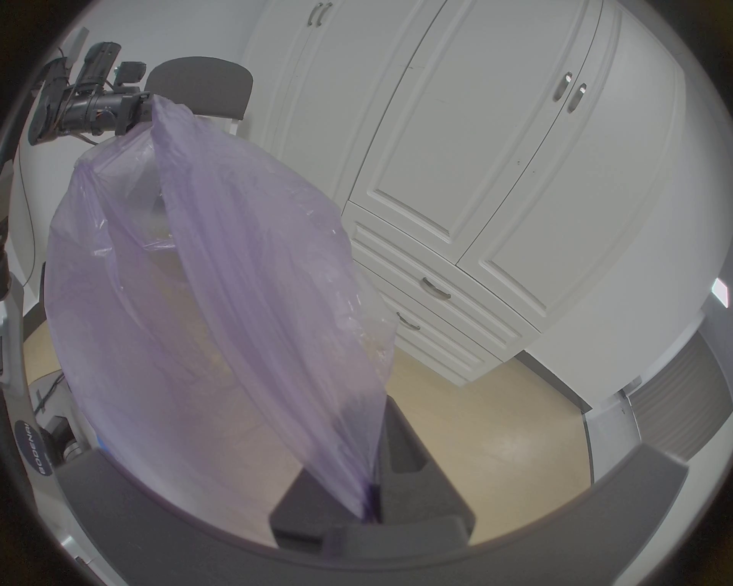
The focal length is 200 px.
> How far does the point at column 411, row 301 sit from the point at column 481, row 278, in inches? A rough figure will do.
Approximately 10 in.
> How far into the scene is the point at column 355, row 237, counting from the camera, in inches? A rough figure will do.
Roughly 26 in from the viewpoint.
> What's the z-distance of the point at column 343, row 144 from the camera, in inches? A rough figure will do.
Depth: 20 in.
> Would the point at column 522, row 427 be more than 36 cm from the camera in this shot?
yep
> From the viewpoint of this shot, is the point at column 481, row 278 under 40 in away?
yep
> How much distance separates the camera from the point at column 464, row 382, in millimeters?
About 793 mm from the camera.
